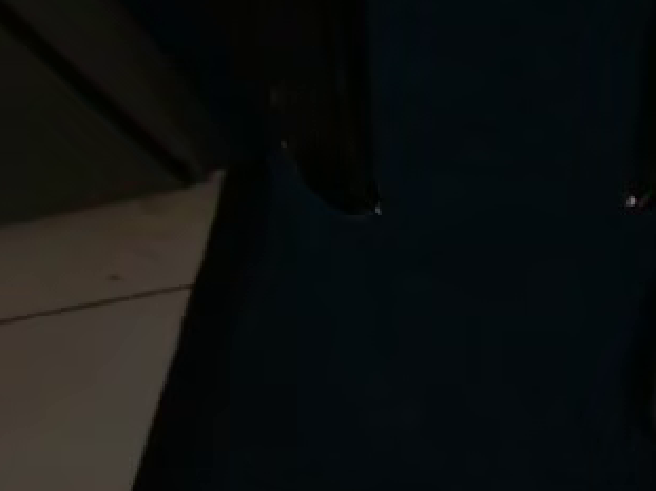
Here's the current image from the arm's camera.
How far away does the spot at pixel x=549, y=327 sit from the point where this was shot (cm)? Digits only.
62.7

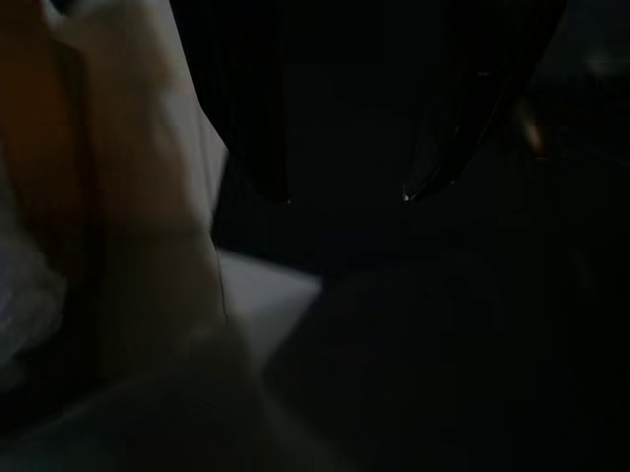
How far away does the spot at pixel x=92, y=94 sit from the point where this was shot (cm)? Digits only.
89.1

